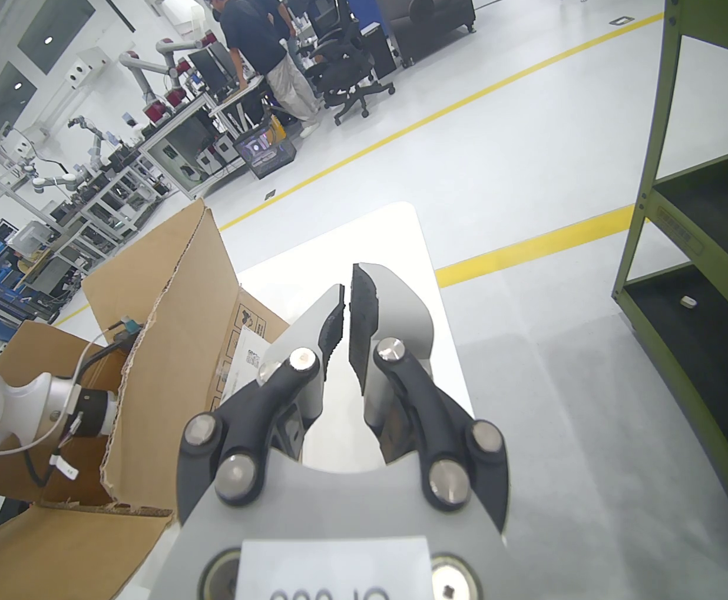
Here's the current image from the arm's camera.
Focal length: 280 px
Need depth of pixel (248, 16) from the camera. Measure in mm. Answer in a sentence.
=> The z-distance from the camera to pixel (248, 16) is 2056 millimeters.
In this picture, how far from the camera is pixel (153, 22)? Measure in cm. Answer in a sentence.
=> The estimated depth of pixel (153, 22) from the camera is 331.8 centimeters.
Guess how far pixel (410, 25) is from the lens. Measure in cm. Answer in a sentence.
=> The depth of pixel (410, 25) is 233.0 centimeters.
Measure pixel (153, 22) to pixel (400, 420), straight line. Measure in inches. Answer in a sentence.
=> A straight line from pixel (153, 22) to pixel (400, 420) would be 232.7 inches long.
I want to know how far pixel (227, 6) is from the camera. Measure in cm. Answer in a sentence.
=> Along the camera's viewing axis, pixel (227, 6) is 198.3 centimeters out.
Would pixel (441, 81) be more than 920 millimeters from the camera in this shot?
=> yes
